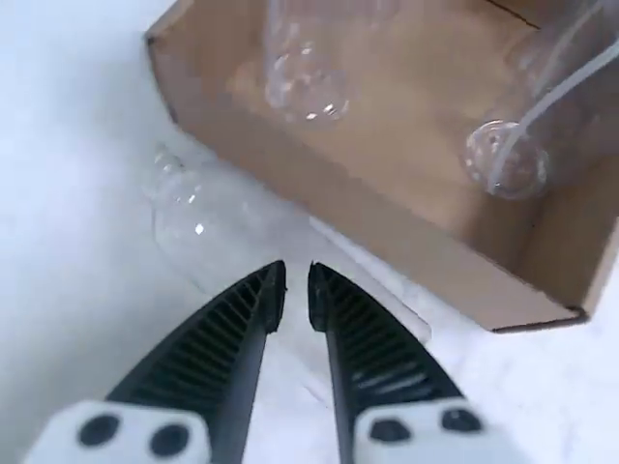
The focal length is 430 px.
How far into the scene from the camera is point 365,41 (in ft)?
0.794

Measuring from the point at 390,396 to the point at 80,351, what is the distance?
14.2cm

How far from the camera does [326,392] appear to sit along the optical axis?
0.590 feet

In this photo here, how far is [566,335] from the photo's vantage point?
197 mm

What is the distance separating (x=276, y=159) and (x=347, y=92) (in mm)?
80

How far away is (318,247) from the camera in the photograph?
202mm

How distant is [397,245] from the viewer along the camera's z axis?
18.0 cm

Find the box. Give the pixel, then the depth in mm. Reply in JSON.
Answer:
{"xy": [388, 233], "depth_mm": 175}

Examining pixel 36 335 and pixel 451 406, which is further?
pixel 36 335

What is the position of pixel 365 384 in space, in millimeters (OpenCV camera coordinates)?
(10, 31, 89)

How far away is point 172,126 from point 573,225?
0.184 m

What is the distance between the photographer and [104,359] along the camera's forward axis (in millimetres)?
175

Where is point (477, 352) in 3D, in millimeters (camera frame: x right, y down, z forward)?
(70, 53, 192)

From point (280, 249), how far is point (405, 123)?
9.9 centimetres

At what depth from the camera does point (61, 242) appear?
0.186 meters

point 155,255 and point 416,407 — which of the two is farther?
point 155,255

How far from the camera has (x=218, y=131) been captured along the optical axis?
0.184 metres
